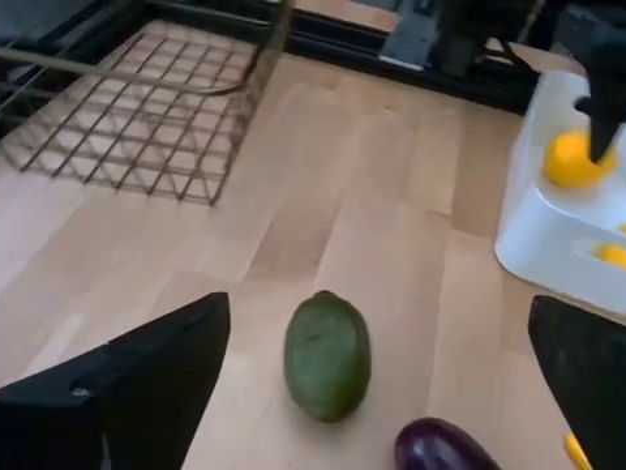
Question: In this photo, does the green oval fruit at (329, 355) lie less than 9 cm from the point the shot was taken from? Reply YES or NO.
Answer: NO

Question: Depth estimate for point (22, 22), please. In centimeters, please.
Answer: Roughly 42.3 cm from the viewpoint.

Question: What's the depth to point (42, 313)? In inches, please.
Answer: It's about 11.0 in away.

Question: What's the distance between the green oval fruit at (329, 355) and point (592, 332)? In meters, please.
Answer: Approximately 0.161 m.

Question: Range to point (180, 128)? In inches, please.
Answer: Looks like 15.8 in.

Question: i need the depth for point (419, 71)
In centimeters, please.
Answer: Around 47.2 cm.

